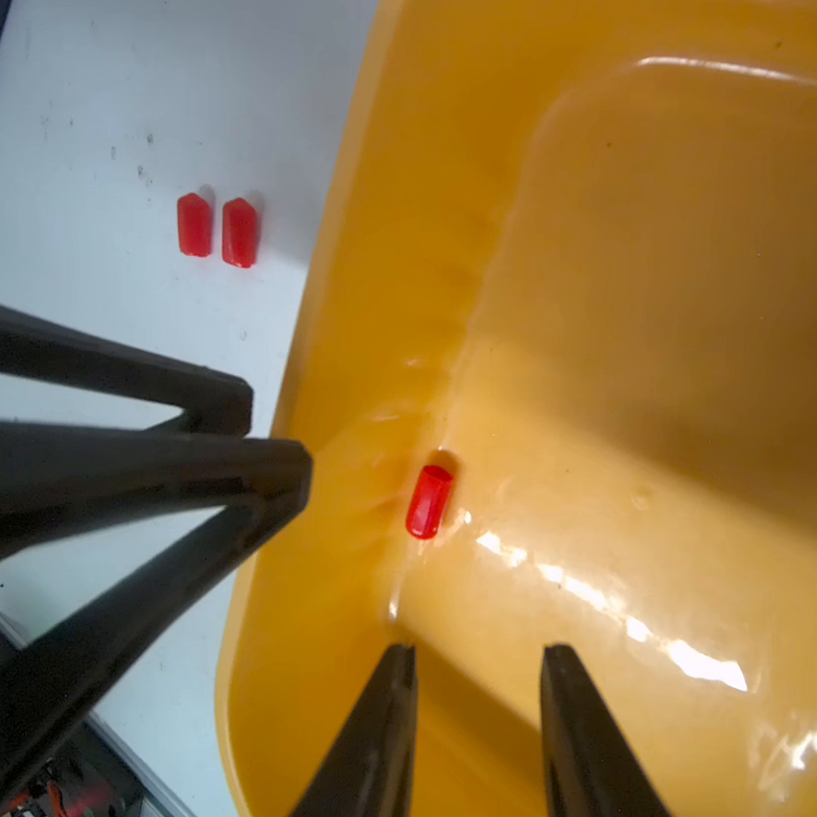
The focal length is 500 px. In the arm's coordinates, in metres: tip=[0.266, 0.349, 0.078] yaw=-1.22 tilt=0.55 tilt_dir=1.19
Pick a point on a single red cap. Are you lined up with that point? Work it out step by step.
Single red cap: at (430, 502)
Going straight down, the gripper lands at: (557, 545)
Offset right in the picture ≈ -0.042 m
Offset up in the picture ≈ 0.009 m
Picture right, in the arm's axes = (cos(yaw), sin(yaw)) = (cos(-1.22), sin(-1.22)) = (0.344, -0.939)
Picture up, in the arm's axes = (-sin(yaw), cos(yaw)) = (0.939, 0.344)
Move = offset right × picture right + offset up × picture up = -0.042 × (0.344, -0.939) + 0.009 × (0.939, 0.344) = (-0.006, 0.043) m
Goal = tip + move = (0.266, 0.349) + (-0.006, 0.043) = (0.260, 0.392) m
Distance to move = √((-0.006)² + 0.043²) = 0.043 m
Lined up (within 0.02 m)? 0.043 ≥ 0.02, so no
